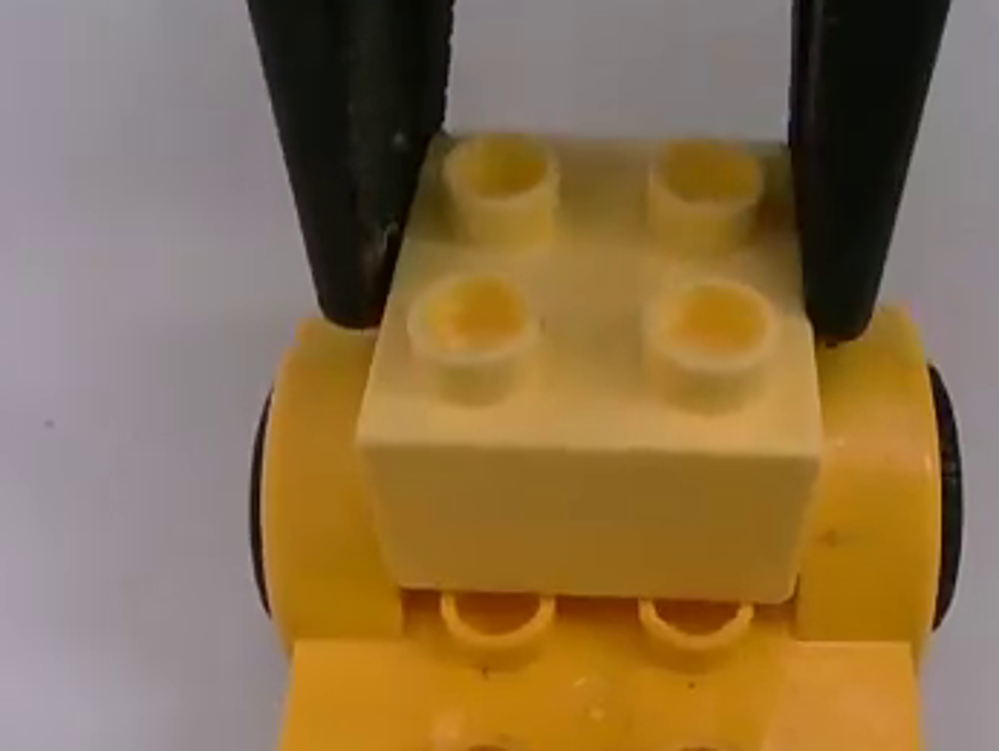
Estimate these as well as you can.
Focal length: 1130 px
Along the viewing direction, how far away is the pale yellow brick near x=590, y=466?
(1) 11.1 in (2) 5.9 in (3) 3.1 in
3

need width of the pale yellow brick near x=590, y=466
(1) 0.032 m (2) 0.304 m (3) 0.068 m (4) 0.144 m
1

